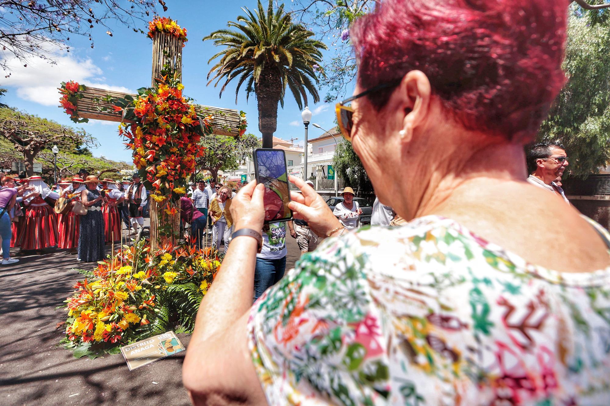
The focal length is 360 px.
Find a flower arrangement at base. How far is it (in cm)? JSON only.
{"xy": [138, 297], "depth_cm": 351.0}
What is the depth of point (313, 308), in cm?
122.5
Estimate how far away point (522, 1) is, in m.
1.30
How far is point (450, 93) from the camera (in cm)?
131.5
